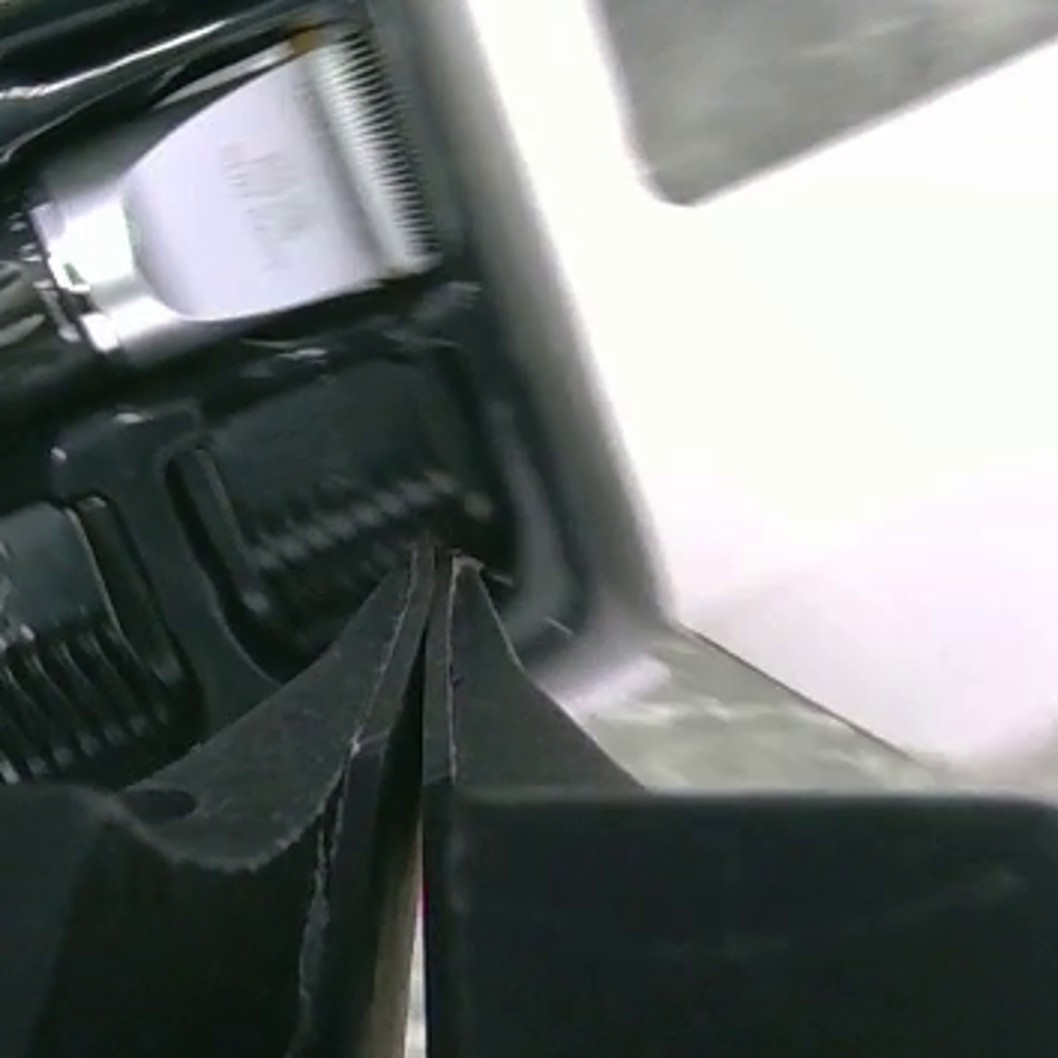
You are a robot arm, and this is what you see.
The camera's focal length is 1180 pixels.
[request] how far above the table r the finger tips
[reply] 105 mm
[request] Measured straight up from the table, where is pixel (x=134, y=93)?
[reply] 44 mm
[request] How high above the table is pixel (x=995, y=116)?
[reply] 48 mm
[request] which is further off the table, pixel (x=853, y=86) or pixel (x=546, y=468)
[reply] pixel (x=546, y=468)
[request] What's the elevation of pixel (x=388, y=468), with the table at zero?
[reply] 47 mm
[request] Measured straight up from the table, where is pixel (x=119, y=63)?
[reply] 48 mm
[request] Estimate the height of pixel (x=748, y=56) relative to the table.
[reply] 0 mm
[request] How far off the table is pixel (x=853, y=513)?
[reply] 59 mm
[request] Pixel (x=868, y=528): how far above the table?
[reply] 59 mm
